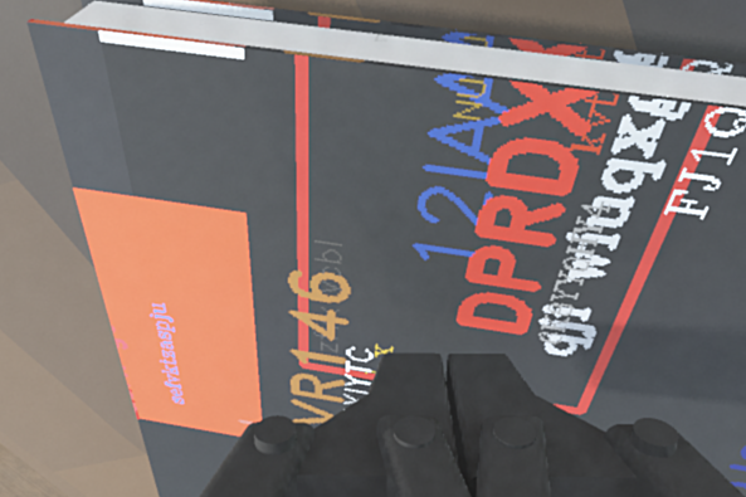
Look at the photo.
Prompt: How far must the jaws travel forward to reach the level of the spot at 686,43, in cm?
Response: about 0.9 centimetres

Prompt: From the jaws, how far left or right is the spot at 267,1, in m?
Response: left 0.024 metres

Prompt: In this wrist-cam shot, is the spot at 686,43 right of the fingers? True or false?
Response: true

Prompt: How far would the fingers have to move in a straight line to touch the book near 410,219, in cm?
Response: about 2.5 centimetres

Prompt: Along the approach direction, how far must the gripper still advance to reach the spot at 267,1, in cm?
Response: about 1.6 centimetres

